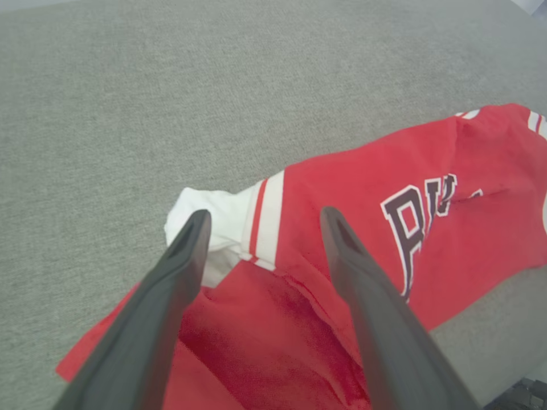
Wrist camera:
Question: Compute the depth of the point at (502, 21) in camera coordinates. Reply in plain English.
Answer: That's 15.3 in.

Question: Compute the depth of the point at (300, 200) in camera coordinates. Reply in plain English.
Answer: That's 6.4 in.

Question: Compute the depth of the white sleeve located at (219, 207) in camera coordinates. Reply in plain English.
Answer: That's 6.6 in.

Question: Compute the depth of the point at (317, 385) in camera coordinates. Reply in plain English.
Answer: That's 5.6 in.

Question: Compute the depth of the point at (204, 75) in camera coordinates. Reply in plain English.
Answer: That's 9.9 in.

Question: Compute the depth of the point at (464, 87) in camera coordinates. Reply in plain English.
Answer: That's 11.4 in.

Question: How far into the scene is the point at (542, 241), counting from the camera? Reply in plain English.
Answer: 8.5 in, roughly.

